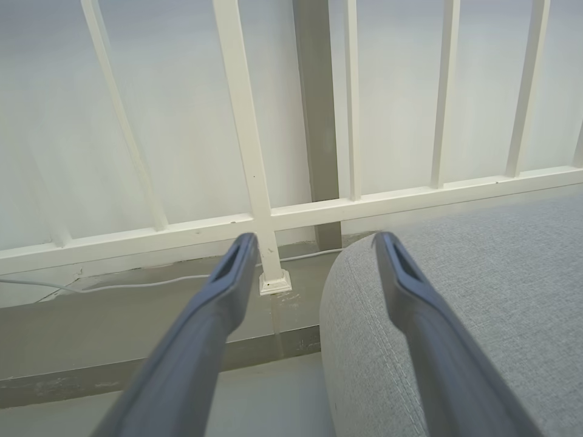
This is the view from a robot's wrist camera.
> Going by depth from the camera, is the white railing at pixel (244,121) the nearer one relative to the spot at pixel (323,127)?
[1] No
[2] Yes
2
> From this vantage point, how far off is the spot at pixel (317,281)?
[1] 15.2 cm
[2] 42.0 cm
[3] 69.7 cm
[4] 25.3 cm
3
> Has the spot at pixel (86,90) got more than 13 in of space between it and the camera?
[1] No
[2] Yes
2
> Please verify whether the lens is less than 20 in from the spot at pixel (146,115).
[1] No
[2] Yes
1
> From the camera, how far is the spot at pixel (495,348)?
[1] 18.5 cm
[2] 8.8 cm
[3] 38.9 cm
1
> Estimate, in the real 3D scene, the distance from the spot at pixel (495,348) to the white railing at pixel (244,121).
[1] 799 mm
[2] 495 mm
2
